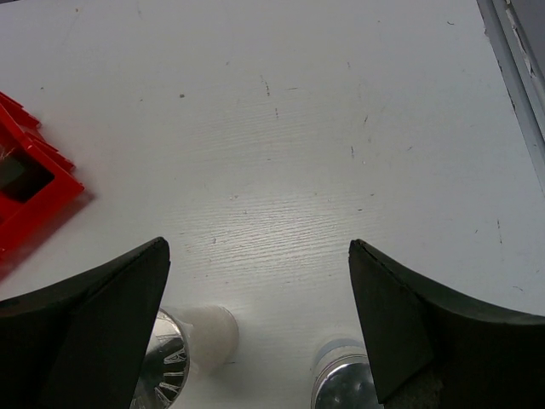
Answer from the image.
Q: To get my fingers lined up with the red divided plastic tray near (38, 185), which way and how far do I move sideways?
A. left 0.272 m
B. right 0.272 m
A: A. left 0.272 m
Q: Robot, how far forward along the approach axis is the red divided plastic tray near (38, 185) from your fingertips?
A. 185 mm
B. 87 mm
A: A. 185 mm
